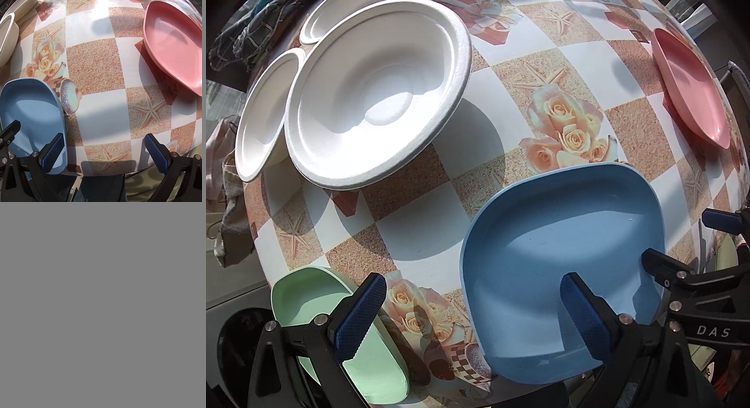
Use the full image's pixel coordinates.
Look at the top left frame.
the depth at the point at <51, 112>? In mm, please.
144mm
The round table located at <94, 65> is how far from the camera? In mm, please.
136mm
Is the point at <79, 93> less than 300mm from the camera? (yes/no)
yes
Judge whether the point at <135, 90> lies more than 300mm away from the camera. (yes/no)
no
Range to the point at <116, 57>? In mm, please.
133mm
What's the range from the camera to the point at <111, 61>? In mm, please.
134mm
